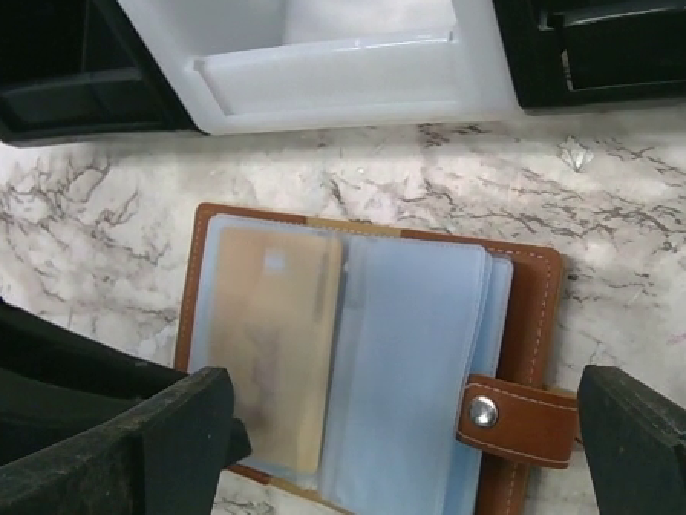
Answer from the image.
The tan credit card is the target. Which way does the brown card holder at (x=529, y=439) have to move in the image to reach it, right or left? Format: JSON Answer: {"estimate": "left"}
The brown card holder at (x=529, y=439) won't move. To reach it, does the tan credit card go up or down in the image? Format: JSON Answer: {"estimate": "down"}
